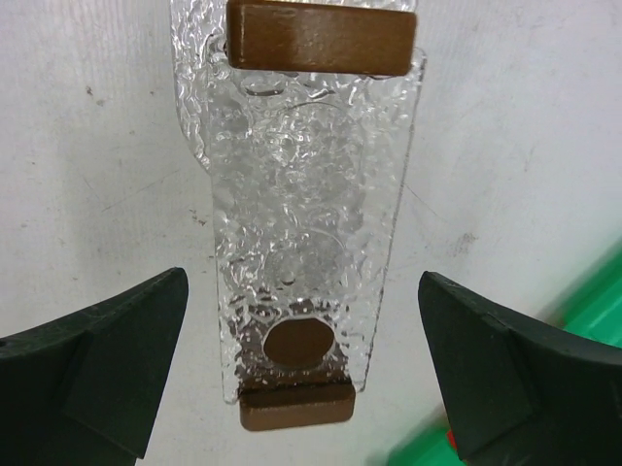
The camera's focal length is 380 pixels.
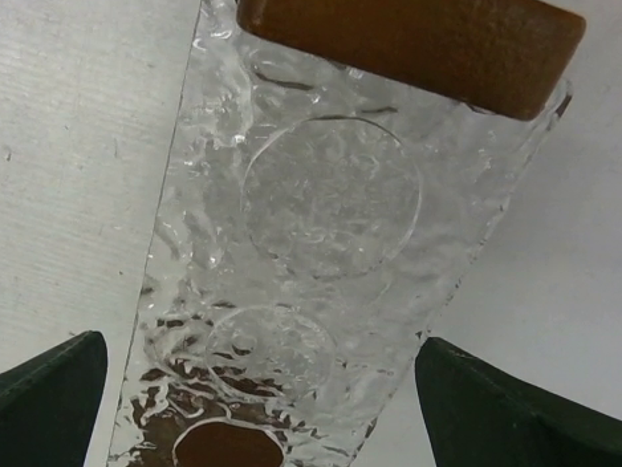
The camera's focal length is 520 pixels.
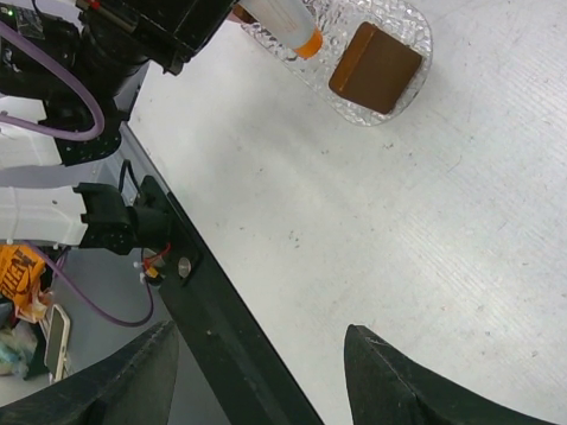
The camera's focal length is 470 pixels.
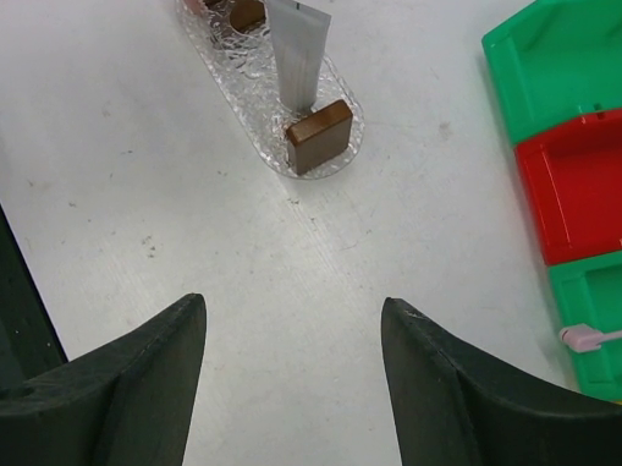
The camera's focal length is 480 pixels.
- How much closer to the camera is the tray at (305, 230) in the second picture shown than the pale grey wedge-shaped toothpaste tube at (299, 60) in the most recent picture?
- 0.248 m.
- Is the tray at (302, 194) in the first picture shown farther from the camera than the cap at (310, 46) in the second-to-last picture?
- No.
